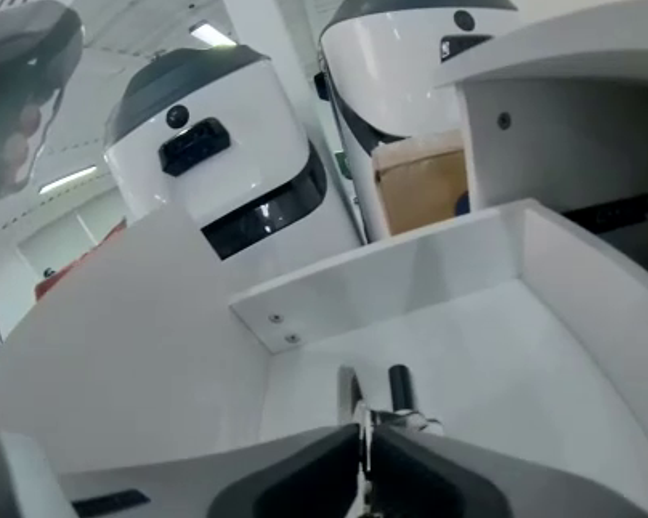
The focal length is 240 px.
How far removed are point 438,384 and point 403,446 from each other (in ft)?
0.334

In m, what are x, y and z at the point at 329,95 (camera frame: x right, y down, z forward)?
(0.002, -0.532, 0.742)

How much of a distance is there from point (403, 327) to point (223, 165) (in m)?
0.560

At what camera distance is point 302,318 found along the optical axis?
0.233 metres

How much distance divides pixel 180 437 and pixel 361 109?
68.3cm

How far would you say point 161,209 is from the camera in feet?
0.636

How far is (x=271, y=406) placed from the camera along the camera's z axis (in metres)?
0.206

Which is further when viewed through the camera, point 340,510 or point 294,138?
point 294,138

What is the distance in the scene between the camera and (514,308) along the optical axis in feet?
0.554

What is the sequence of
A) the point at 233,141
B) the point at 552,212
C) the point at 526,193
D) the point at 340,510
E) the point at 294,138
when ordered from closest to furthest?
the point at 340,510 < the point at 552,212 < the point at 526,193 < the point at 233,141 < the point at 294,138

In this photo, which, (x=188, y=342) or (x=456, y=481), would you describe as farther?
(x=188, y=342)

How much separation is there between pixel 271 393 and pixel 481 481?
21.6cm

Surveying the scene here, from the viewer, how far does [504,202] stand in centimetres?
18.5

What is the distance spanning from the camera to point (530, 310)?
0.159 metres

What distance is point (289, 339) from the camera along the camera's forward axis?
0.814 feet

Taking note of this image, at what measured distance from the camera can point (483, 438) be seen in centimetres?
10.3

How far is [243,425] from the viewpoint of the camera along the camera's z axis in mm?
177

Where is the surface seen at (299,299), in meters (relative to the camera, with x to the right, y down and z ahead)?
(-0.024, 0.036, 0.223)

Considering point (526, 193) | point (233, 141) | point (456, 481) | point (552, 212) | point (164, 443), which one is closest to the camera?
point (456, 481)

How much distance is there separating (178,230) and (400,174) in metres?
0.250

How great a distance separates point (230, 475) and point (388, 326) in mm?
191

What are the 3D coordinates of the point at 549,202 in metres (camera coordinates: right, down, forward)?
(0.216, -0.068, 0.179)

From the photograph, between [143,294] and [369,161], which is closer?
[143,294]
